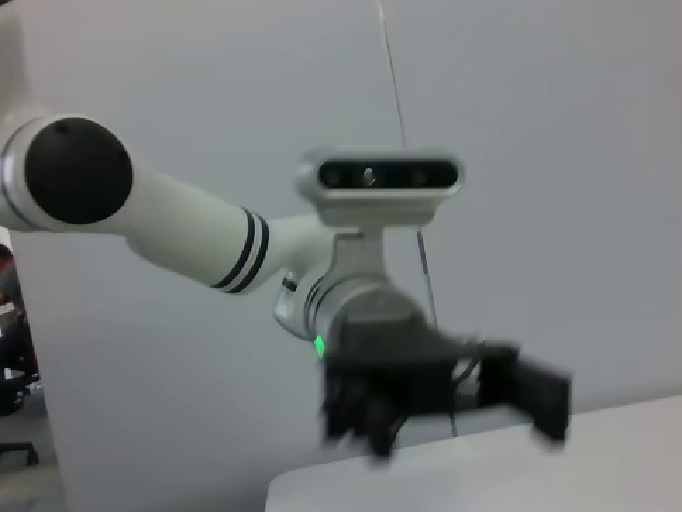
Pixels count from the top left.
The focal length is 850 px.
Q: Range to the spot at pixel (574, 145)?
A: Roughly 86.7 cm.
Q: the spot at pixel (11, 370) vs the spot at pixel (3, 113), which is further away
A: The spot at pixel (11, 370).
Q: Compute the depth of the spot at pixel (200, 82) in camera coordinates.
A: Roughly 85.0 cm.
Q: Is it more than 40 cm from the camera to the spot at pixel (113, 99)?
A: Yes.
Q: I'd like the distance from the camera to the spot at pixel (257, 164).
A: Roughly 85.9 cm.
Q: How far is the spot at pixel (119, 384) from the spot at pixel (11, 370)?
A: Roughly 378.3 cm.
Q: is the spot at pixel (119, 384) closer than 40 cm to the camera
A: No.
